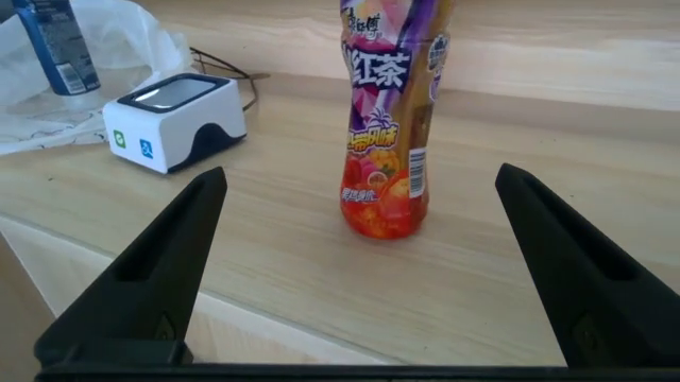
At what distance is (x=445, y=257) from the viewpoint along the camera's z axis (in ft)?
0.830

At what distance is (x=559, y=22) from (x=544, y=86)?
8.5 centimetres

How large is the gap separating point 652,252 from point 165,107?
43.1cm

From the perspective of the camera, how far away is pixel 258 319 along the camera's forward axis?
215 millimetres

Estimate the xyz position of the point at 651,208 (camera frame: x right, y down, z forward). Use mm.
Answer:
(269, 16, 303)

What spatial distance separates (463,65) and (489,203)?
0.309 m

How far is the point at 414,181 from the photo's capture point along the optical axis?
24.0 centimetres

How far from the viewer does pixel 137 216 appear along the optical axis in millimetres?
298

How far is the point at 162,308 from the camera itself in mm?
77

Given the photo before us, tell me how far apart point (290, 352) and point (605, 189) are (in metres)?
0.314

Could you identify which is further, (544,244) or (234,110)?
(234,110)

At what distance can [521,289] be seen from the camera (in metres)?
0.229

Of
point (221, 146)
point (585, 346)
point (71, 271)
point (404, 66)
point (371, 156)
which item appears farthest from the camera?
point (221, 146)

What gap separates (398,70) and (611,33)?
0.427m

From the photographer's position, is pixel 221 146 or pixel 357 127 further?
pixel 221 146

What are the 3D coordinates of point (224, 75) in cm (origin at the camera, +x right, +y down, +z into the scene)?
(-22.8, -22.6, 69.4)

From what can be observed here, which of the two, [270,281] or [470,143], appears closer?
[270,281]

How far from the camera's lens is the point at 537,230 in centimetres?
9.8

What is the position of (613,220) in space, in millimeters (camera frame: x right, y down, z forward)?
(227, 25, 291)

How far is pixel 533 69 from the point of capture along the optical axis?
50.2 cm

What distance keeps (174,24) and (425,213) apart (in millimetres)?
726

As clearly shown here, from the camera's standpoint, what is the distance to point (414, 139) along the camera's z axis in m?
0.223

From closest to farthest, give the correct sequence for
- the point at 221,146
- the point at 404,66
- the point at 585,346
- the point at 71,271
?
the point at 585,346, the point at 404,66, the point at 71,271, the point at 221,146
